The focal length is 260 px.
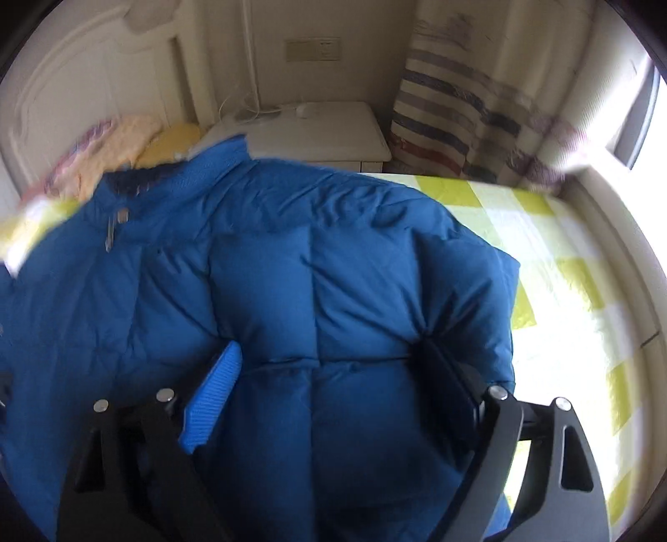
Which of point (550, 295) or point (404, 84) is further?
point (404, 84)

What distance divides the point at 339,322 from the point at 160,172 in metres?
0.242

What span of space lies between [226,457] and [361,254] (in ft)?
0.340

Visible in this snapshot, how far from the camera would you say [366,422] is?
85 millimetres

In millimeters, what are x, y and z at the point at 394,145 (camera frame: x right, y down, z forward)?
(159, -340, 601)

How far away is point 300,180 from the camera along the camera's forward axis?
17.5cm

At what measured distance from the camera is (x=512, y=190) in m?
0.231

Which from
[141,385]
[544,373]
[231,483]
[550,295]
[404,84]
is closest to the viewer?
[231,483]

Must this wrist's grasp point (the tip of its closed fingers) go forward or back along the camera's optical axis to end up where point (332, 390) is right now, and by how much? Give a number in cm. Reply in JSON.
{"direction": "back", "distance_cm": 3.5}

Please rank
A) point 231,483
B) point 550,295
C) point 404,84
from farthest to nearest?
point 404,84, point 550,295, point 231,483

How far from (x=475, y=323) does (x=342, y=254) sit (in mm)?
67

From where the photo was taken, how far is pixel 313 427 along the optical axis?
84mm

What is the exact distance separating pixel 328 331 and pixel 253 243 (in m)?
0.054

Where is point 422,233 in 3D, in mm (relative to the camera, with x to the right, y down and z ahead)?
(47, -22, 128)

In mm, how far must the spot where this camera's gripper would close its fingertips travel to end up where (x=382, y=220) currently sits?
79

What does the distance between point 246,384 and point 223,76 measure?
946 millimetres

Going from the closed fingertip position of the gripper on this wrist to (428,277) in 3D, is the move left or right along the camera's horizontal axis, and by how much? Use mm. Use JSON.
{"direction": "right", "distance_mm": 43}

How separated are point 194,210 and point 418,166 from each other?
58.2 cm

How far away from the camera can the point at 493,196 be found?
0.222 meters

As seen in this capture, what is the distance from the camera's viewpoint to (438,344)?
98 millimetres

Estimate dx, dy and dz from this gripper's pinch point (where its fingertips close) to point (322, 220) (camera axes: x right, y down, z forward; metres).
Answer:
(-0.007, -0.069, 0.022)

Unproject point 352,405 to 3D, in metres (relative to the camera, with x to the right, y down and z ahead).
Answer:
(0.007, 0.049, 0.090)

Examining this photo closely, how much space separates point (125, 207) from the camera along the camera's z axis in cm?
16.1

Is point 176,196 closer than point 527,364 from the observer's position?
No

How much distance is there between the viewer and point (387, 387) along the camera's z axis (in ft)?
0.312

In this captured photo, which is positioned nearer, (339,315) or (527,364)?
(339,315)

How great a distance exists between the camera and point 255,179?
0.584 ft
